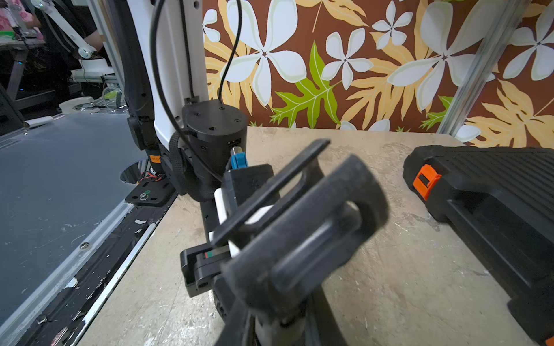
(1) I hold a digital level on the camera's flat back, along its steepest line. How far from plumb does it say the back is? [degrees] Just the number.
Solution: 36
